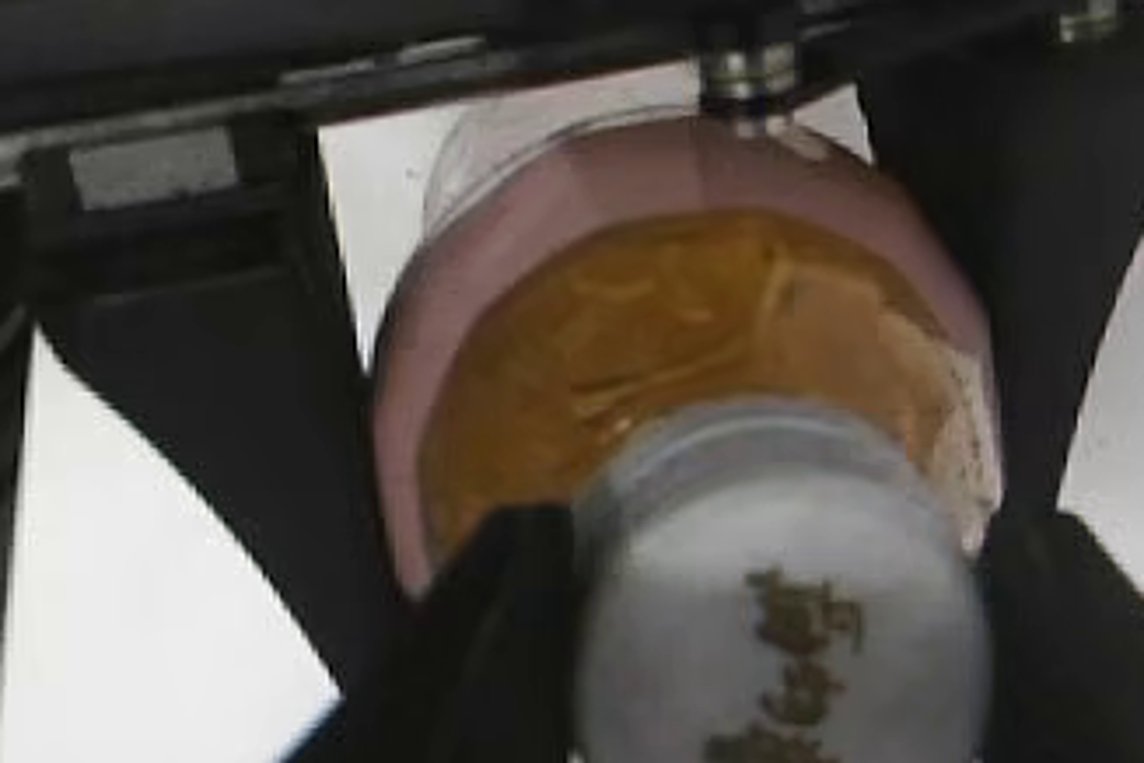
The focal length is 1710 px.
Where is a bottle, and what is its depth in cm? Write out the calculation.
Position in the image: (673, 323)
Edge pixels: (381, 472), (992, 502)
Span in the image = √((992 − 381)² + (502 − 472)²) = 612 px
True span ≈ 5.6 cm
Depth = focal length × true span ÷ span in the image = 1710 × 5.6 ÷ 612 = 15.6 cm
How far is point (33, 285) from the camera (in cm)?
14.2
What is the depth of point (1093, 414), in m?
0.345
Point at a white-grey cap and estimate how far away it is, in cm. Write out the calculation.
Position in the image: (781, 656)
Edge pixels: (582, 642), (984, 642)
Span in the image = 984 − 582 = 402 px
True span ≈ 2.6 cm
Depth = focal length × true span ÷ span in the image = 1710 × 2.6 ÷ 402 = 11.1 cm
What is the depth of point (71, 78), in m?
0.140
